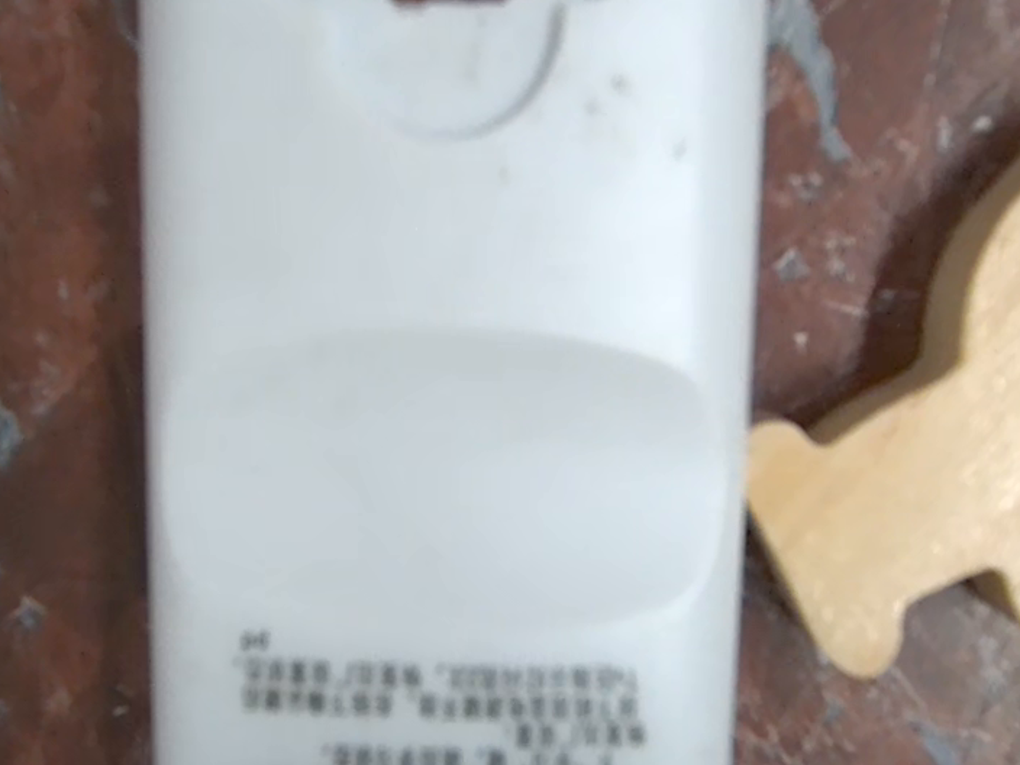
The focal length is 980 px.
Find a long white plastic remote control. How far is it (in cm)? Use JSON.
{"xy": [455, 187], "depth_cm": 7.1}
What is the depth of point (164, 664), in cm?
7.8
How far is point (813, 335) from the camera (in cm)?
9.0
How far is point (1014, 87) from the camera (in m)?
0.09
